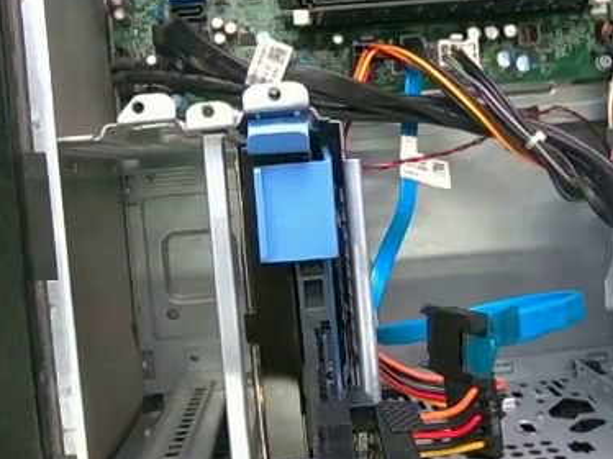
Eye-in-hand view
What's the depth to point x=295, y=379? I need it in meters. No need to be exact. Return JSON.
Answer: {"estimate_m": 0.18}
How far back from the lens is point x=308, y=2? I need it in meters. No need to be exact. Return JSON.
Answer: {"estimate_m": 0.29}
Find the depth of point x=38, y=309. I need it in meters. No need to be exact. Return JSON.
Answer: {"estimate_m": 0.16}
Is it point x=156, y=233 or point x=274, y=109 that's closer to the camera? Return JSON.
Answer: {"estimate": "point x=274, y=109"}
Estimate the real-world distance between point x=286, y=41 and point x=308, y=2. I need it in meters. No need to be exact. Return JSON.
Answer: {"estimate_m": 0.02}
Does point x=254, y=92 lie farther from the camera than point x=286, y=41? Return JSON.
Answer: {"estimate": false}
